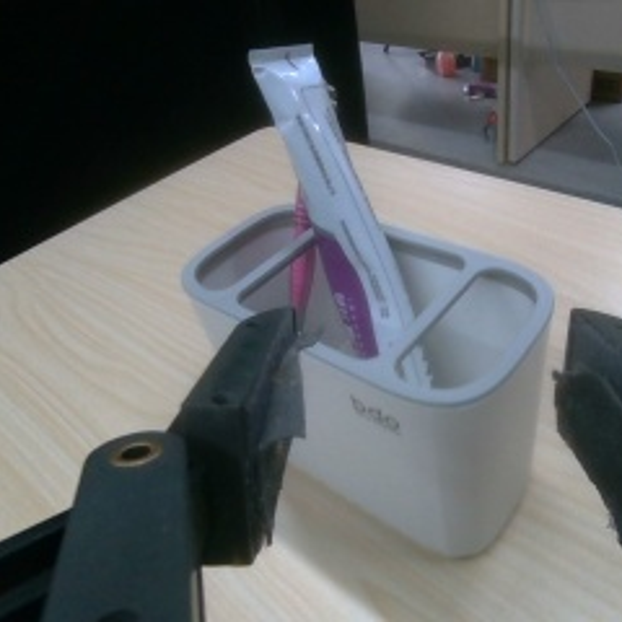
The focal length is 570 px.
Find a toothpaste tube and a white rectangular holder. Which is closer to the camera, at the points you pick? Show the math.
Toothpaste tube: pixel (356, 252), depth ~ 23.4 cm
White rectangular holder: pixel (415, 449), depth ~ 19.4 cm
Depths: 19.4 < 23.4
Answer: white rectangular holder
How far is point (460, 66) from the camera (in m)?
2.499
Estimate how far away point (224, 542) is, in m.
0.073
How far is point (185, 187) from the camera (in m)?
0.560
